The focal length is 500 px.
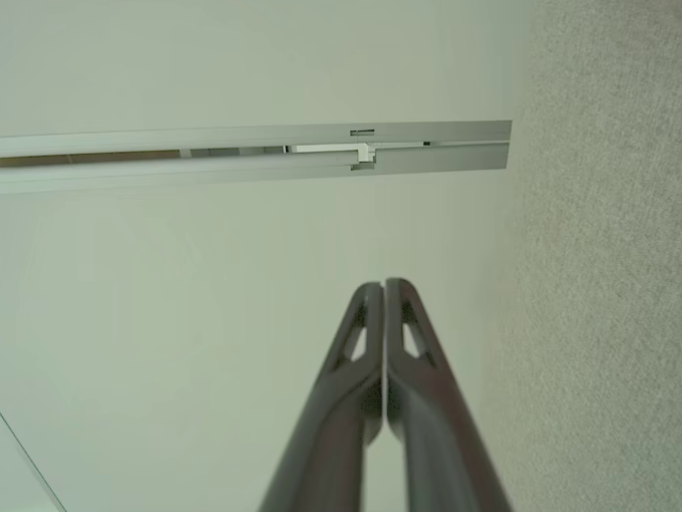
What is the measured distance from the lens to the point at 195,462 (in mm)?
1138

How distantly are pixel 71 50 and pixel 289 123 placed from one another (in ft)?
0.977

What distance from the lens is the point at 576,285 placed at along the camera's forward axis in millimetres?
275

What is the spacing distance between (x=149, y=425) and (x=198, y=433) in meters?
0.100

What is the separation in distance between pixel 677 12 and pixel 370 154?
1.862 feet

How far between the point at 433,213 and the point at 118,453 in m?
0.875

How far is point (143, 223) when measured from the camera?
0.794m

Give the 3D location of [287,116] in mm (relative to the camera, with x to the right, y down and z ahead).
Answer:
(-75, -200, 718)

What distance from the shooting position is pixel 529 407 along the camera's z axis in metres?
0.366

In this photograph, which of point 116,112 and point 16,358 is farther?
point 16,358

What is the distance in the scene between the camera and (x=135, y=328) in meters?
0.911

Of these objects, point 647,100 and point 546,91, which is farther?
point 546,91

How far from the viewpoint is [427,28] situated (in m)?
0.647

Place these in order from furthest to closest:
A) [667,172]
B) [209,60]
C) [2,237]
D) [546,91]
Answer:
[2,237] → [209,60] → [546,91] → [667,172]

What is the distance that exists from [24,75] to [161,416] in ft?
2.250

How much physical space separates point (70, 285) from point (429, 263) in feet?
1.997

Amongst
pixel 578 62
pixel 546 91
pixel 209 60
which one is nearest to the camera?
pixel 578 62

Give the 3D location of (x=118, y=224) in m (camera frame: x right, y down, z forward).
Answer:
(-0.346, -0.049, 0.793)

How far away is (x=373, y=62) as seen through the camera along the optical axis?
0.673 m

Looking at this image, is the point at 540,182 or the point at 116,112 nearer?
the point at 540,182

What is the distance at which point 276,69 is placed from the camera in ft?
2.234

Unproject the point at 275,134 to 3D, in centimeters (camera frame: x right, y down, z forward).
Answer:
(-9.4, -17.7, 72.8)

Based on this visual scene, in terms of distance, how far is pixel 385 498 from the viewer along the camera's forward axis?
47.47 inches
